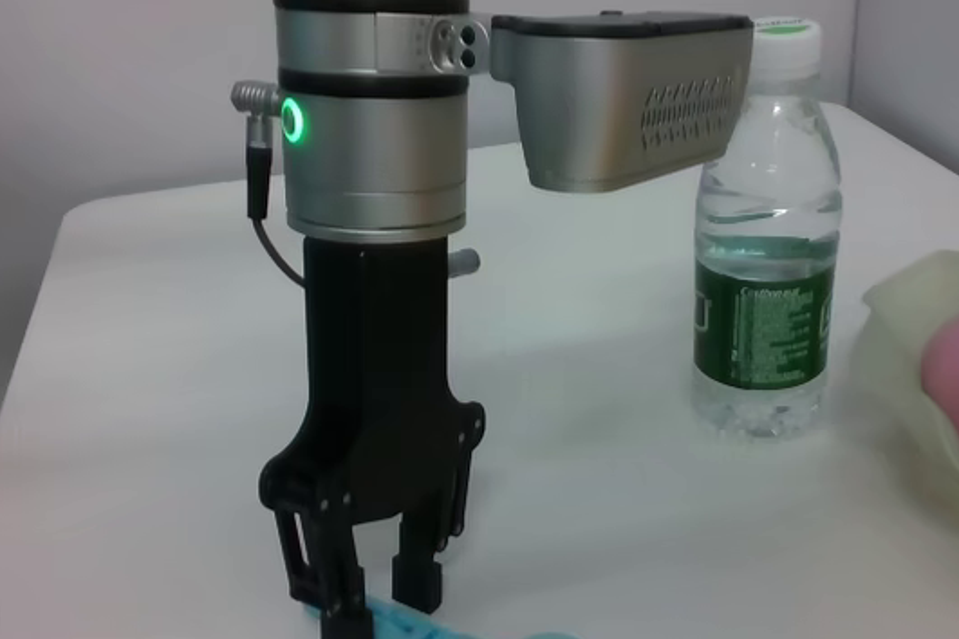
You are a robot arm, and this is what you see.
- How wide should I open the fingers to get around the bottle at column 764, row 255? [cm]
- My estimate is 5.9 cm.
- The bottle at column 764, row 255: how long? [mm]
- Best guess, 181 mm.
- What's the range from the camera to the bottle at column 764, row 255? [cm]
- Looks like 45.3 cm.
